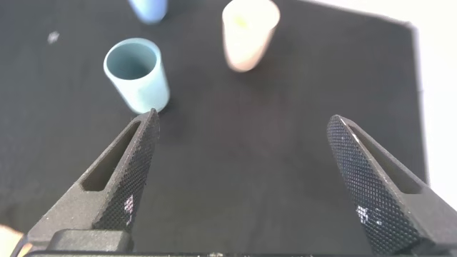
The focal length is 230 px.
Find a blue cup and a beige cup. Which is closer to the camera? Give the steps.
Blue cup: at (151, 13), depth ≈ 44.6 cm
Beige cup: at (251, 16), depth ≈ 38.9 cm
Compare the depths: 38.9 < 44.6
Answer: beige cup
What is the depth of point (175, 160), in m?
0.349
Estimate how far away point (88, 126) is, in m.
0.365
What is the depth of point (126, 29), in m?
0.456
